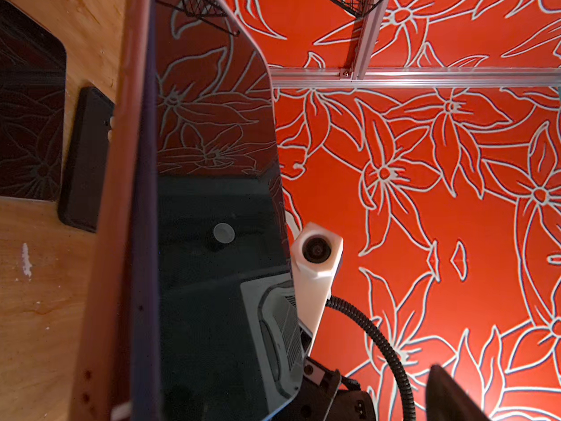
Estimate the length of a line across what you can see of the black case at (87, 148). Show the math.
Physical span ≈ 15.3 cm
Edge pixels: (75, 227), (97, 88)
Span in the image = √((97 − 75)² + (227 − 88)²) = 141 px
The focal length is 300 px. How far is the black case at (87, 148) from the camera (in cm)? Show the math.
Distance from the camera = focal length × physical span ÷ span in the image = 300 × 15.3 ÷ 141 = 32.6 cm
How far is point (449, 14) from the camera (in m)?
0.598
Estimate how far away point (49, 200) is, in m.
0.279
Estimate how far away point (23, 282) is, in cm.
25.9
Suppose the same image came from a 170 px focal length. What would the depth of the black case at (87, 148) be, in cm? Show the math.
Distance from the camera = focal length × physical span ÷ span in the image = 170 × 15.3 ÷ 141 = 18.4 cm
